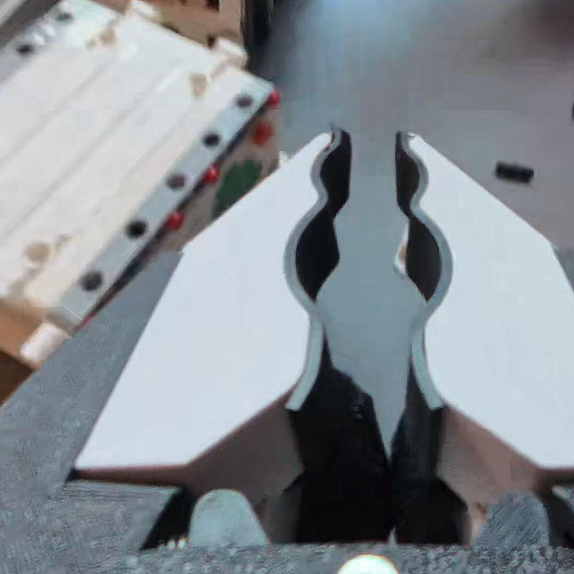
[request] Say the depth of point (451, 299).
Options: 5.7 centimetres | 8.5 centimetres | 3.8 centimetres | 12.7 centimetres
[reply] 8.5 centimetres
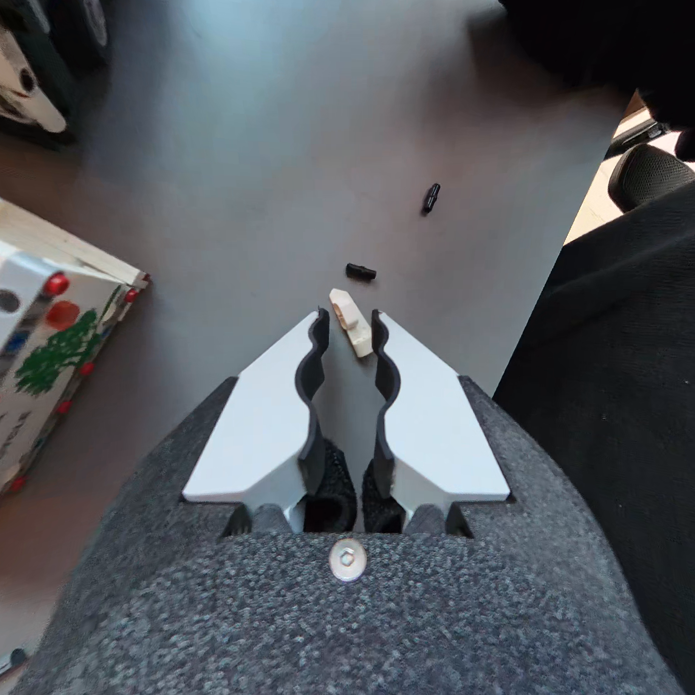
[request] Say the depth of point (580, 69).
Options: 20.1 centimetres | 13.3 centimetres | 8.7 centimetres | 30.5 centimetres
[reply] 20.1 centimetres
